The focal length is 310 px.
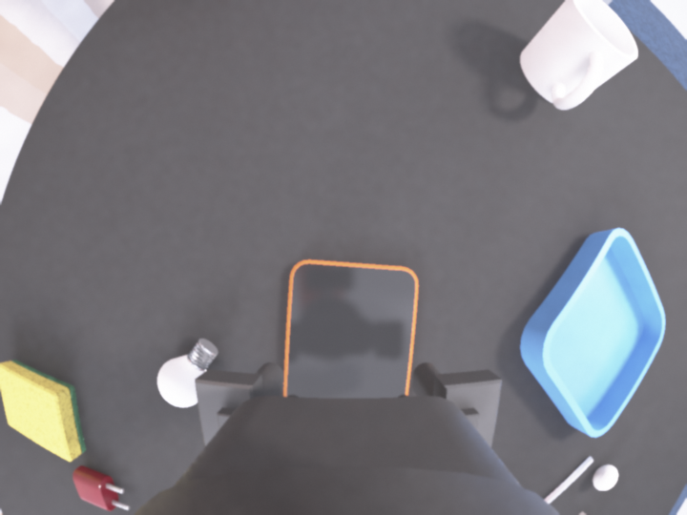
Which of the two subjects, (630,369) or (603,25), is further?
(630,369)

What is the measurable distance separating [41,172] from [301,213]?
9.83 inches

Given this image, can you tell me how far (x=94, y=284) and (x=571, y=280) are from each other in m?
0.34

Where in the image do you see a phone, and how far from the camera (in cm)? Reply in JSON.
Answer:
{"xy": [349, 330], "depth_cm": 17.4}

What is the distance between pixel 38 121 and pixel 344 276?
33.4 centimetres

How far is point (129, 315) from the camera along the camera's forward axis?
0.18 metres

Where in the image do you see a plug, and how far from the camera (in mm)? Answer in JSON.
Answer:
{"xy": [97, 488], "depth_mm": 143}

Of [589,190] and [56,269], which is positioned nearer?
[56,269]

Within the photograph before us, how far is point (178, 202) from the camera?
18.3cm

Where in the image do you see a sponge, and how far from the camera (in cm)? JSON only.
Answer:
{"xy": [42, 408], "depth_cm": 14.2}

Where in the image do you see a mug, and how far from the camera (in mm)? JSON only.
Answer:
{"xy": [573, 51], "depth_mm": 144}

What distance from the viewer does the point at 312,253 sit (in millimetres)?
185

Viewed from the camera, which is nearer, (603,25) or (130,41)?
(603,25)

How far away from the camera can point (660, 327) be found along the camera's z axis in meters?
0.17

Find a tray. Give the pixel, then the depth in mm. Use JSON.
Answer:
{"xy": [595, 332], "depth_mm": 187}

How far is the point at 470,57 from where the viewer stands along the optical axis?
200 millimetres

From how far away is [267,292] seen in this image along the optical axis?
18.2 cm

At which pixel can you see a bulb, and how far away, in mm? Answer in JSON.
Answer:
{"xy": [184, 374], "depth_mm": 151}

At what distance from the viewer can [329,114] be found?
0.19m

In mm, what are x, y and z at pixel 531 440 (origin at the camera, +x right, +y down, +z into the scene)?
(146, 142, 183)

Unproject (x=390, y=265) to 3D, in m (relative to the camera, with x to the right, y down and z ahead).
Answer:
(0.028, 0.005, 0.186)

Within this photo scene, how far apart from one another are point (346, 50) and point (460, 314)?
0.20 meters

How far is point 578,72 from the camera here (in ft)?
0.51
